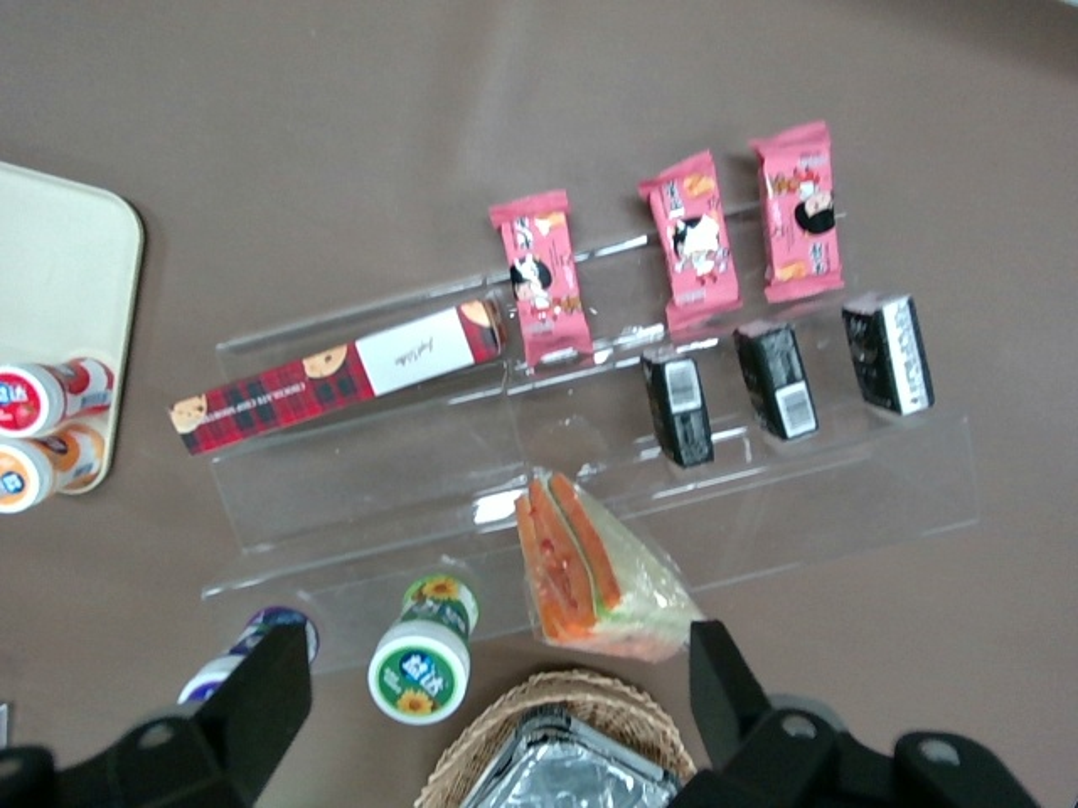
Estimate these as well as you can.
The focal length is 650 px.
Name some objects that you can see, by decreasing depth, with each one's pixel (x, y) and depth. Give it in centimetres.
- clear plastic shelf: [334, 519]; 57.8 cm
- woven basket: [617, 709]; 56.5 cm
- white tray: [71, 251]; 54.2 cm
- silver foil package: [551, 756]; 53.5 cm
- white bottle: [68, 460]; 53.1 cm
- white bottle: [36, 399]; 48.4 cm
- pink snack packet: [534, 233]; 47.4 cm
- pink snack packet: [684, 201]; 46.7 cm
- pink snack packet: [795, 165]; 46.1 cm
- red plaid cookie box: [310, 388]; 45.0 cm
- small black box: [677, 404]; 41.6 cm
- small black box: [768, 352]; 40.9 cm
- small black box: [883, 334]; 40.7 cm
- white bottle: [420, 669]; 35.3 cm
- wrapped sandwich: [593, 586]; 33.3 cm

